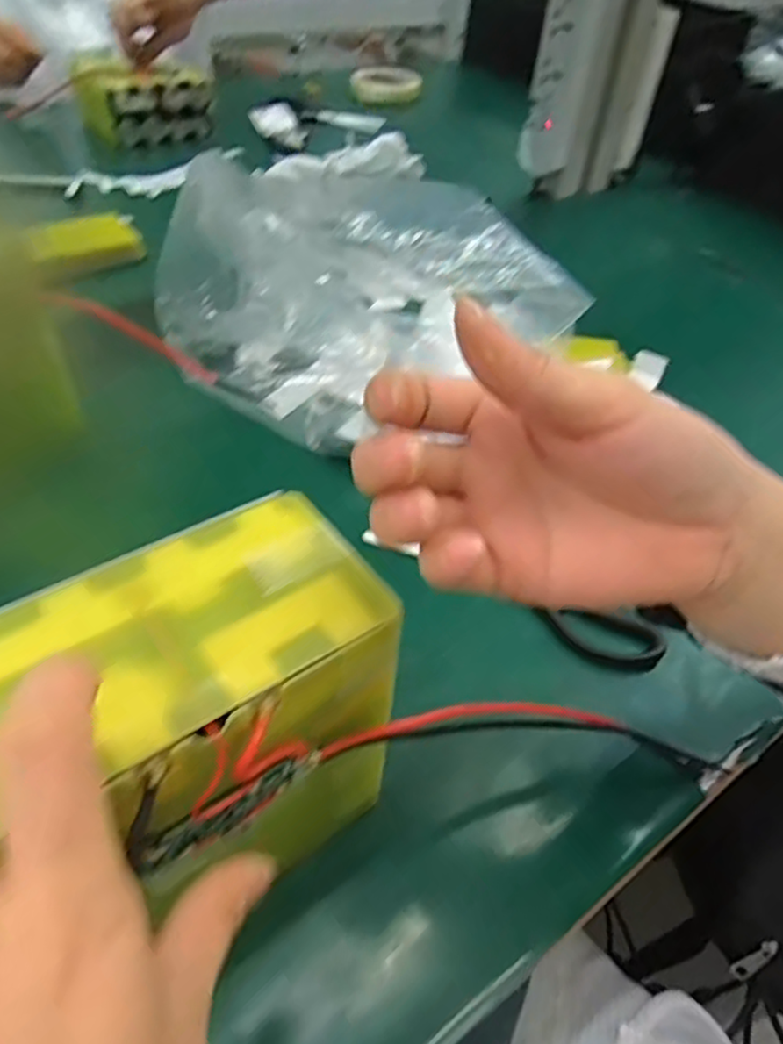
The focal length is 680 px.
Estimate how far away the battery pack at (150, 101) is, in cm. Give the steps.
Opposite edges: (74, 96), (213, 96)
True size ≈ 19.0 cm
Apparent size = 213 - 74 = 139 px
Depth = focal length * true size / apparent size = 680 * 19.0 / 139 = 92.9 cm
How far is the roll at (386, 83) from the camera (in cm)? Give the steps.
Opposite edges: (349, 85), (422, 85)
True size ≈ 12.3 cm
Apparent size = 422 - 349 = 73 px
Depth = focal length * true size / apparent size = 680 * 12.3 / 73 = 114.6 cm
